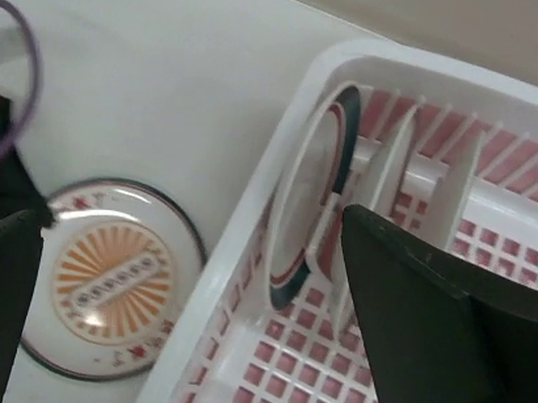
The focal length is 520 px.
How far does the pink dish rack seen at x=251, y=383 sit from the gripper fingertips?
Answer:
The gap is 32.0 centimetres.
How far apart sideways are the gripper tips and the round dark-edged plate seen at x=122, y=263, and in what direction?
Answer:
From here, 7.3 centimetres to the left.
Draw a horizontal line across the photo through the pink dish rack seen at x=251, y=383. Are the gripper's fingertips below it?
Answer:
No.
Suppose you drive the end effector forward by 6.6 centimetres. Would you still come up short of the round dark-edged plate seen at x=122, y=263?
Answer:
Yes
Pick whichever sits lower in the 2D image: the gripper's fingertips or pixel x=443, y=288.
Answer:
In the 2D image, pixel x=443, y=288 appears lower than the gripper's fingertips.
